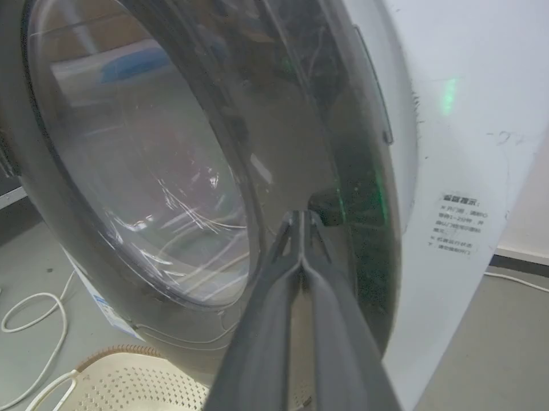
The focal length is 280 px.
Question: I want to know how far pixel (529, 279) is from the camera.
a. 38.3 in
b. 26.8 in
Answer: b.

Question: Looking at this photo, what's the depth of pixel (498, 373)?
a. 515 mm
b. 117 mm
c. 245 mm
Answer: a.

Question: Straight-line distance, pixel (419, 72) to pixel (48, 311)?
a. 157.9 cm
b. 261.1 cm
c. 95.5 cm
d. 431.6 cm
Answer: c.

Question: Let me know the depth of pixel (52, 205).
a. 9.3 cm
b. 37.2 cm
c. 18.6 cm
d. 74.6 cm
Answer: b.

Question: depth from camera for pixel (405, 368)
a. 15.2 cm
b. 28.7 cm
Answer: b.

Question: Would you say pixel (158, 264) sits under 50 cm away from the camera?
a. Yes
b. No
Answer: a.

